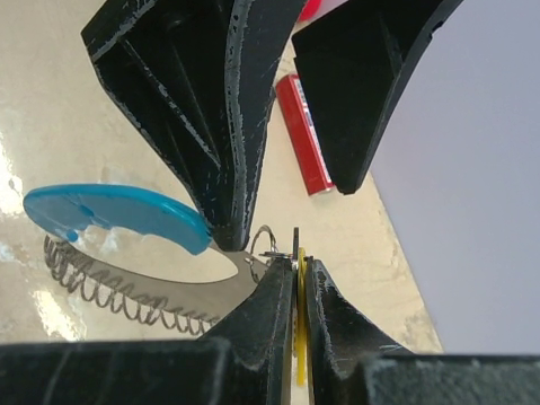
### In this picture, how far from the camera is point (x=111, y=129)? Measure in centimetres. Tell me briefly.
Roughly 54.9 cm.

### please estimate depth for point (x=276, y=53)
Measure in centimetres. Tell me briefly.
11.4 cm or so.

### Are the camera and point (x=11, y=236) more than 90 cm apart?
No

### Does point (x=327, y=7) lie beyond 40 cm of the camera?
Yes

### Say how far point (x=361, y=293) is from point (x=327, y=7). Measure in centimetres. Tell me briefly.
Straight line: 48.9 cm.

### Along the viewing direction, how far away is point (x=361, y=293)? Measure in centimetres. Tell me briefly.
Around 69.5 cm.

